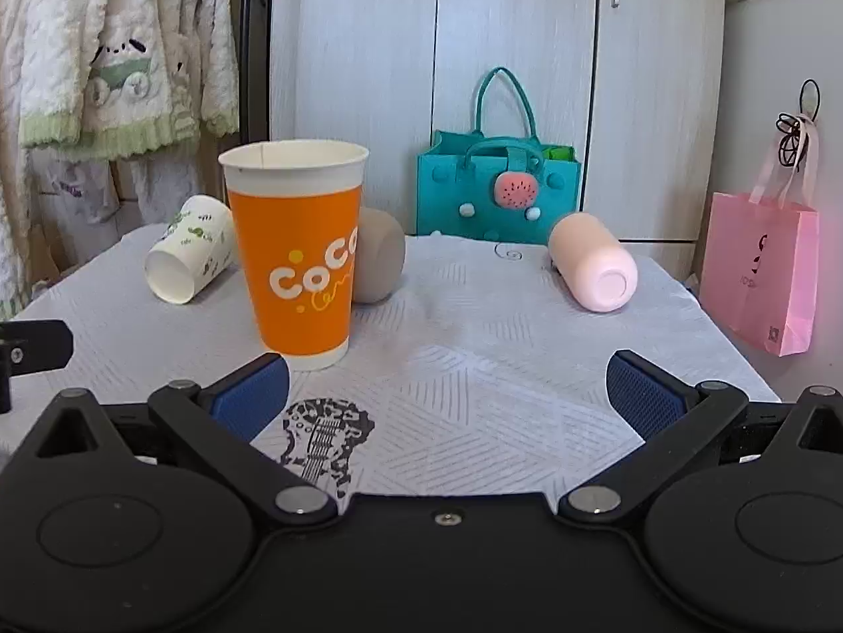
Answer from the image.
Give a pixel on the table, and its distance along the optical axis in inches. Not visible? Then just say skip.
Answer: (507, 353), 13.1 inches
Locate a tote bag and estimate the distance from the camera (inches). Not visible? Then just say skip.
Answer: (497, 194), 33.4 inches
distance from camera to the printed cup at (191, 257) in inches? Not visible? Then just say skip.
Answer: 13.8
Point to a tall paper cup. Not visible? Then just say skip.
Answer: (298, 253)
